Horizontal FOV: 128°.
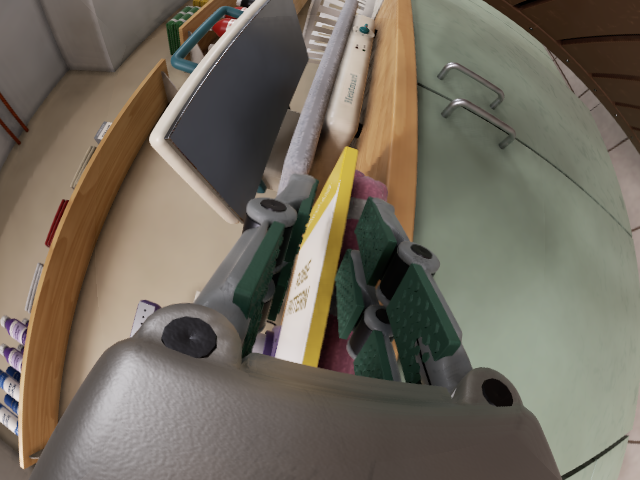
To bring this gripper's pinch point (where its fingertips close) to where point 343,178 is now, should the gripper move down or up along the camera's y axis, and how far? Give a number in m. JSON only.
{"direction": "up", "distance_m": 0.045}

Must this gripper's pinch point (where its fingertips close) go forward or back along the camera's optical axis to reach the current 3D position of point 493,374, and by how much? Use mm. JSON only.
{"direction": "back", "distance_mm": 81}

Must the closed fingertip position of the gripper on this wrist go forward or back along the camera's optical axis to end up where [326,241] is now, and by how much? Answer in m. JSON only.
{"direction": "forward", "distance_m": 0.040}

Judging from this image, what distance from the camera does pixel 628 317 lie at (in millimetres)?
334

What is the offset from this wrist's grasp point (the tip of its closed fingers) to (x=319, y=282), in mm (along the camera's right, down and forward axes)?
(-3, 19, 31)

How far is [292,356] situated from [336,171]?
0.432 ft

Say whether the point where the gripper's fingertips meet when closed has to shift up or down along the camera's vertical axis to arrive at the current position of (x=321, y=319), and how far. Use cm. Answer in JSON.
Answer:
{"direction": "down", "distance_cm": 3.9}

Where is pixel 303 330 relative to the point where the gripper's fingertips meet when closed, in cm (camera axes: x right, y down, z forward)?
(-1.3, 4.8, 3.2)

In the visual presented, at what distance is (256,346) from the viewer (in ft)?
1.588

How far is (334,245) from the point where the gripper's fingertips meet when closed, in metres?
0.040

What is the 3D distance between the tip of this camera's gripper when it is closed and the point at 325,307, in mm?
43

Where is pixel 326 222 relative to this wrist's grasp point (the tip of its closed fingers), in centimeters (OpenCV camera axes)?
(0.1, -1.6, 5.7)

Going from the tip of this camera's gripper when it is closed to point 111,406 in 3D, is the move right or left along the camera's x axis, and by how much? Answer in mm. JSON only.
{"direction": "left", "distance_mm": 26}

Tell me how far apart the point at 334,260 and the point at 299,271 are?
97 millimetres

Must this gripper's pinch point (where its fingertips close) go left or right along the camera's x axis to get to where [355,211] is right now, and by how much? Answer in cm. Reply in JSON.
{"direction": "right", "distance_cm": 2.3}

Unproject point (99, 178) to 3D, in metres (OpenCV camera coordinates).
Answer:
(-0.657, -0.183, 0.664)

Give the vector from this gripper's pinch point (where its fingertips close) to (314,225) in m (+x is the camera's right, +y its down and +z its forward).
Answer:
(-0.008, -0.017, 0.114)

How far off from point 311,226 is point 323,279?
0.352ft

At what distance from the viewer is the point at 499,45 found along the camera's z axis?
485 mm

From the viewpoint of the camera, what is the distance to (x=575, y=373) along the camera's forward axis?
0.252m
